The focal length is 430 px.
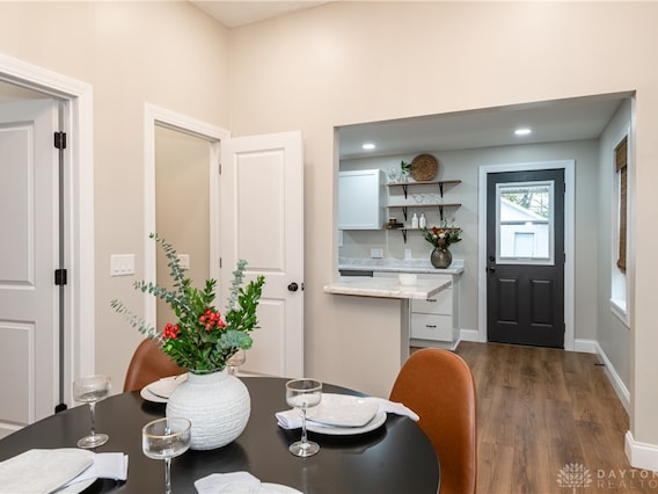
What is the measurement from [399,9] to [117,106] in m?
1.90

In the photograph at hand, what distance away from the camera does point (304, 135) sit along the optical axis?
317cm

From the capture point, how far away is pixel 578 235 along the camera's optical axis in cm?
515

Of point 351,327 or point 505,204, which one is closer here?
point 351,327

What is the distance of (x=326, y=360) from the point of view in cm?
311

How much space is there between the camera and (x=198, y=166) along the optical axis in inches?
135

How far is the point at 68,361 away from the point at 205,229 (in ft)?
4.66

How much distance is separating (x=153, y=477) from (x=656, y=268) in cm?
255

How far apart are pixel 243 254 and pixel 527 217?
3776 mm

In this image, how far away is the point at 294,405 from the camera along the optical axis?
3.66 ft

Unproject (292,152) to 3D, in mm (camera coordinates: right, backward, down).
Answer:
(-254, -2978, -654)

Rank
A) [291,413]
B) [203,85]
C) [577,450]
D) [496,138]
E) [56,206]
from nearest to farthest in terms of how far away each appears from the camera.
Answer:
[291,413], [56,206], [577,450], [203,85], [496,138]

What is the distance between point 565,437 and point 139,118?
3.36 metres

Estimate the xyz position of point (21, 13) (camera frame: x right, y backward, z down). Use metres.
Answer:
(-1.42, -1.95, -1.08)

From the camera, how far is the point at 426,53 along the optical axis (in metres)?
2.81

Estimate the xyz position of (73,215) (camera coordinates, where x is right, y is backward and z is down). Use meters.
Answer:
(-1.35, -2.23, -0.17)

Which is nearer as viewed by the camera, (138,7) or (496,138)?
(138,7)

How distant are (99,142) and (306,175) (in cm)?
138

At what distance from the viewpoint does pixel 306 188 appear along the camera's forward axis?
3.16 metres

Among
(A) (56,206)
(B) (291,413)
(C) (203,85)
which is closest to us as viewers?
(B) (291,413)

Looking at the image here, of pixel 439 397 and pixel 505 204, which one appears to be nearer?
pixel 439 397

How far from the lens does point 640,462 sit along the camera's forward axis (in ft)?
7.84

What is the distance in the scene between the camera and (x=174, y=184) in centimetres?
350
